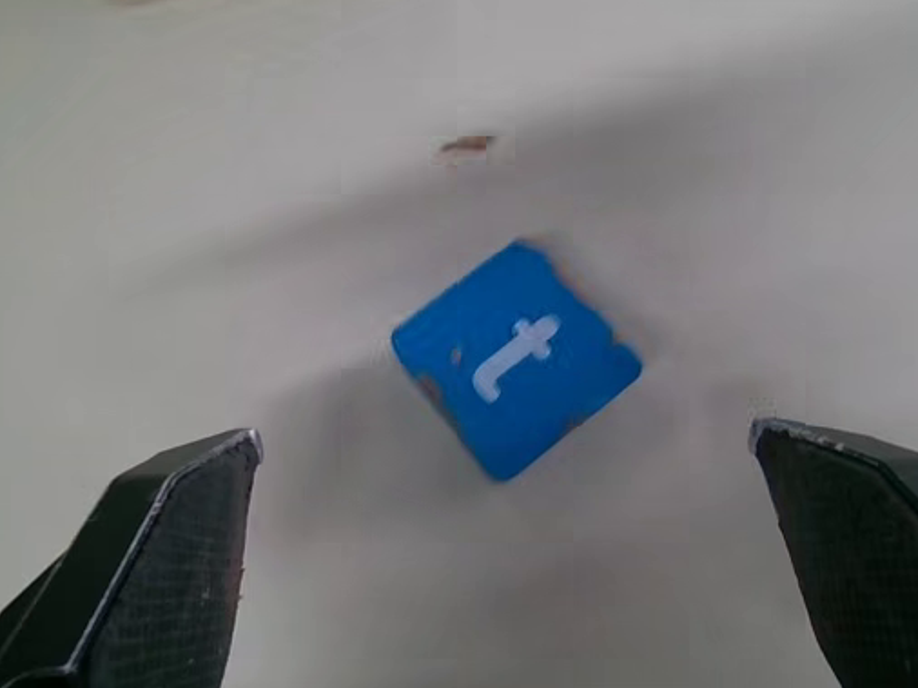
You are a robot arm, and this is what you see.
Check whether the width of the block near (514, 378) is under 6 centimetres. yes
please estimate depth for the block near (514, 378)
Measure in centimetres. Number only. 11.3
